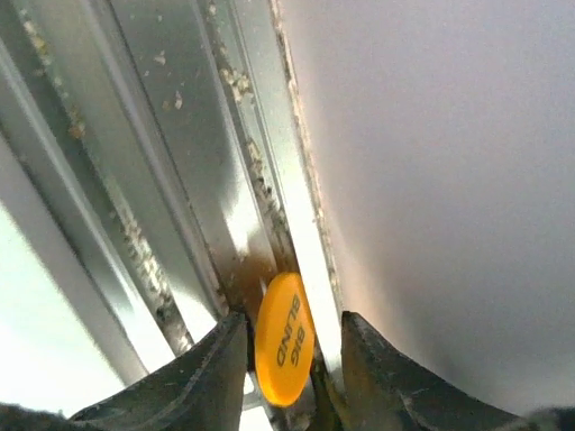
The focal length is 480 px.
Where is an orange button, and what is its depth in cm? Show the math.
Position in the image: (283, 339)
Edge pixels: (285, 272), (285, 406)
Size in the image = 406 - 272 = 134 px
Actual size ≈ 4.8 cm
Distance = focal length × actual size / size in the image = 480 × 4.8 / 134 = 17.2 cm
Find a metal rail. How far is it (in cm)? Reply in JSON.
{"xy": [184, 162], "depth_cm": 14.8}
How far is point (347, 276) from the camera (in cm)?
18.4
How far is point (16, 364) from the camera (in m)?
0.115
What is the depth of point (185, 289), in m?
0.143
